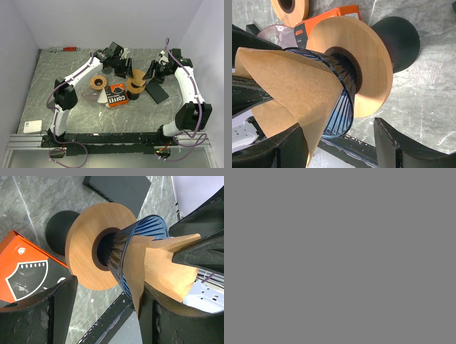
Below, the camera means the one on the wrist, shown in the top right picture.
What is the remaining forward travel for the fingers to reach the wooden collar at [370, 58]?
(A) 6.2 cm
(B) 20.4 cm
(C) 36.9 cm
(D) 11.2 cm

A

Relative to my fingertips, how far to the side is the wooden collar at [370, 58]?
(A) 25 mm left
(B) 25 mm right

B

